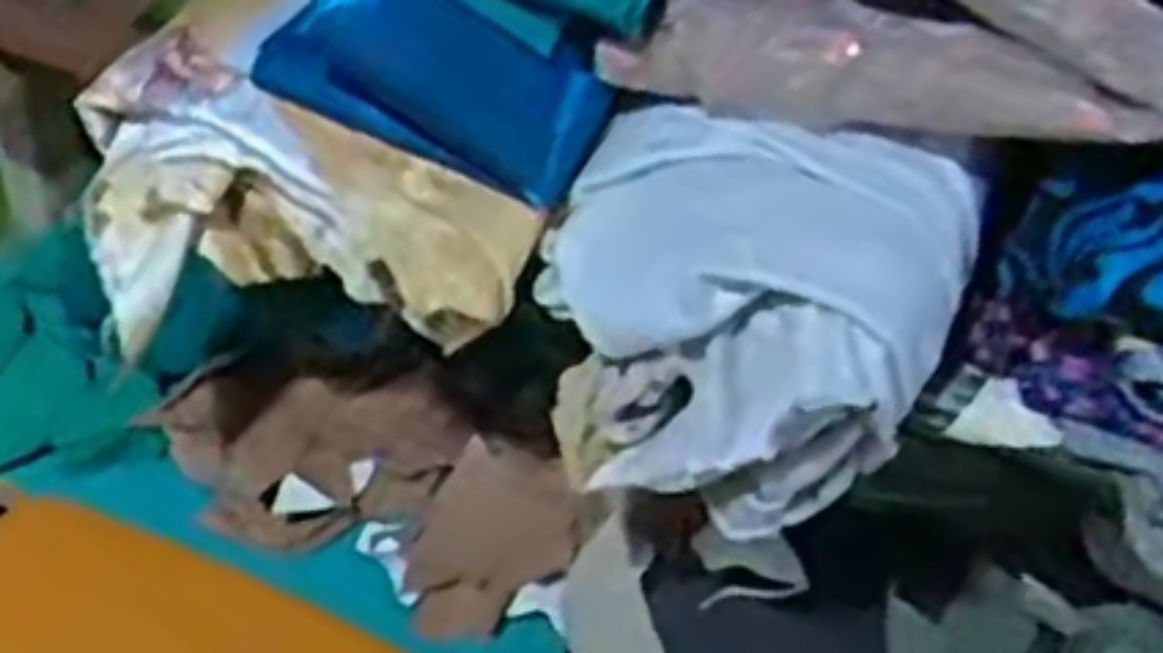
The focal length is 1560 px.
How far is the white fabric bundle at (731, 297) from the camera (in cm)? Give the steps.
Edges: (534, 286), (967, 286)
Real size ≈ 19.9 cm
Apparent size = 967 - 534 = 433 px
Depth = focal length × real size / apparent size = 1560 × 19.9 / 433 = 71.7 cm
